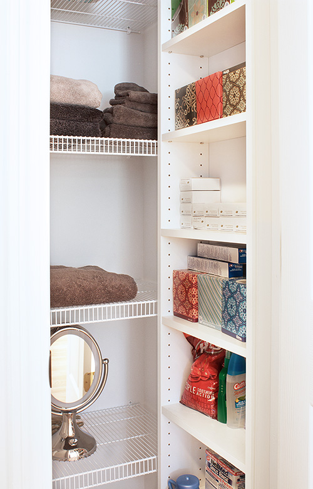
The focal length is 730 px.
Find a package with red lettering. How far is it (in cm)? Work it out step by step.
Pixel: (204, 382)
Edge pixels: (198, 410), (212, 345)
Size in the image = √((212 − 198)² + (410 − 345)²) = 66 px
True size ≈ 16.5 cm
Distance = focal length × true size / size in the image = 730 × 16.5 / 66 = 182.5 cm
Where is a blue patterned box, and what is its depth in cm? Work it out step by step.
Pixel: (235, 308)
Edge pixels: (233, 280), (236, 338)
Size in the image = √((236 − 233)² + (338 − 280)²) = 58 px
True size ≈ 13.0 cm
Distance = focal length × true size / size in the image = 730 × 13.0 / 58 = 163.6 cm
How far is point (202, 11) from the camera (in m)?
1.686
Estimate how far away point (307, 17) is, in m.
1.393
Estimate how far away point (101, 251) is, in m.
2.093
